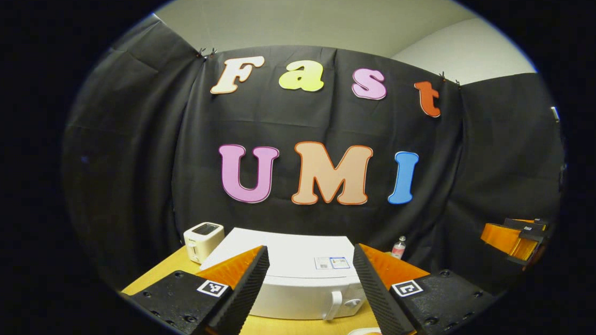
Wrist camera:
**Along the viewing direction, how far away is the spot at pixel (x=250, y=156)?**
65.8cm.

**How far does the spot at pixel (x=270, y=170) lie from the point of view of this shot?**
65.5cm.

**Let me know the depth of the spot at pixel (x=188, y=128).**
66.6cm.

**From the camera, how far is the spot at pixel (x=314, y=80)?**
64.0cm.

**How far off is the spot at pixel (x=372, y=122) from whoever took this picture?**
64.0cm.

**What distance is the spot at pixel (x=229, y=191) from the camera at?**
65.9cm.

